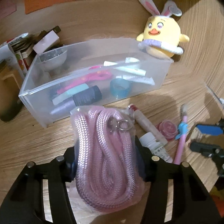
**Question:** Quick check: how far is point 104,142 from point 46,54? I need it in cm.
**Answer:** 23.9 cm

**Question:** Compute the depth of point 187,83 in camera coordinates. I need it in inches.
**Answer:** 9.8 in

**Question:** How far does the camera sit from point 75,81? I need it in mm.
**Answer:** 118 mm

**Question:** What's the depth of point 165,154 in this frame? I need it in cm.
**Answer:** 10.4 cm

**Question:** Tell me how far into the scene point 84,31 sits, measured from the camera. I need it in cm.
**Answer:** 26.7 cm

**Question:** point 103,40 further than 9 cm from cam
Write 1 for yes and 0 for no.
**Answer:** 1

